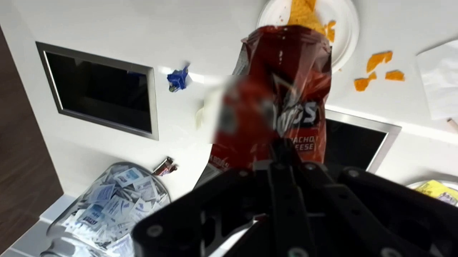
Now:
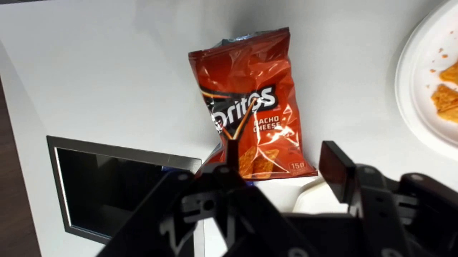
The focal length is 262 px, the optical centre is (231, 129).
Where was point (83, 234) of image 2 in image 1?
[75, 115]
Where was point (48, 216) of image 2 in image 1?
[43, 102]
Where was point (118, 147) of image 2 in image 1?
[94, 55]
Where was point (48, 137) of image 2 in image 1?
[37, 42]
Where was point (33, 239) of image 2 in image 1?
[33, 118]
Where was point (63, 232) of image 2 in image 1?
[57, 114]
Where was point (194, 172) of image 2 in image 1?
[149, 75]
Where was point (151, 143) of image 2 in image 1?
[118, 54]
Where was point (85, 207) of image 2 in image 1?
[73, 96]
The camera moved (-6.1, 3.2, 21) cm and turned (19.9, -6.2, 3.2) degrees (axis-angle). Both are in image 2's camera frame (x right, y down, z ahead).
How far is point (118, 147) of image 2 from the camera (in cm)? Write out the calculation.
Same point in image 1: (94, 55)
Lens distortion: small
Corrected for the turn = (94, 55) rotated by (-19.9, 6.2, -3.2) degrees = (131, 156)
Shift in x = 131 - 118 = 13 px
Pixels from centre = 131 - 231 = -100 px
Depth = (focal length * move right - pixels from centre * move ahead) / shift = (262 * (-6.1) - (-100) * 21) / 13 = (-1598.2 - (-2100)) / 13 = 501.8 / 13 = 38.6 cm
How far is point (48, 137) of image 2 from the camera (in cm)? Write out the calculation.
Same point in image 1: (37, 42)
Lens distortion: small
Corrected for the turn = (37, 42) rotated by (-19.9, 6.2, -3.2) degrees = (83, 147)
Shift in x = 83 - 48 = 35 px
Pixels from centre = 83 - 231 = -148 px
Depth = (focal length * move right - pixels from centre * move ahead) / shift = (262 * (-6.1) - (-148) * 21) / 35 = (-1598.2 - (-3108)) / 35 = 1509.8 / 35 = 43.1 cm
